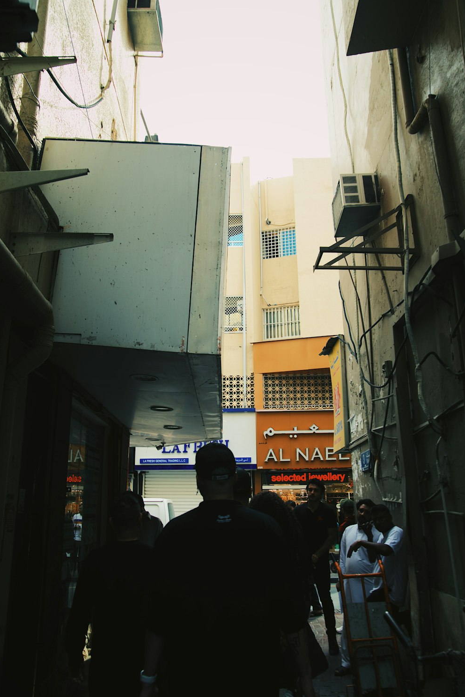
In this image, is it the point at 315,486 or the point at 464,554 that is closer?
the point at 464,554

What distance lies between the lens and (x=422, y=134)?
213 inches

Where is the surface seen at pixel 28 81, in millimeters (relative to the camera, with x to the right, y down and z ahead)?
(-1654, -2166, 4338)

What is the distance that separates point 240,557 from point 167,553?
33 cm

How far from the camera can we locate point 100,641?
314cm

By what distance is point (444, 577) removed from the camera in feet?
16.9

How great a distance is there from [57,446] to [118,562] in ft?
8.31

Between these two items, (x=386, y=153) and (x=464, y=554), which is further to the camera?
(x=386, y=153)

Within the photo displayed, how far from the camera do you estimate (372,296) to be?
771 cm

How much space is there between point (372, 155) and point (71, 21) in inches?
166

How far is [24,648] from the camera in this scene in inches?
185

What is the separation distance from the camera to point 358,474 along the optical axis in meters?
9.47

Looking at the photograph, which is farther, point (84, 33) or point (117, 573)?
point (84, 33)

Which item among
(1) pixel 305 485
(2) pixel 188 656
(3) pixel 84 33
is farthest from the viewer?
(1) pixel 305 485

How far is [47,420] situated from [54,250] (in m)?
2.19

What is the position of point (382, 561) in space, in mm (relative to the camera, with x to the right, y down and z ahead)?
(1494, 2118, 5318)

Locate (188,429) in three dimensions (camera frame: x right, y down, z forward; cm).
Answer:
(-82, 149, 987)

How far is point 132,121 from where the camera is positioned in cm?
1084

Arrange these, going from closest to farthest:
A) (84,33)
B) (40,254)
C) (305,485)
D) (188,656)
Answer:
(188,656) < (40,254) < (84,33) < (305,485)

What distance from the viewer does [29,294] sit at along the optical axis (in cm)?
349

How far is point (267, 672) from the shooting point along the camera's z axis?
216cm

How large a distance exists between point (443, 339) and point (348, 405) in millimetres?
5953

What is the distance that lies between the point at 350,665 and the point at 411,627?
0.97 metres
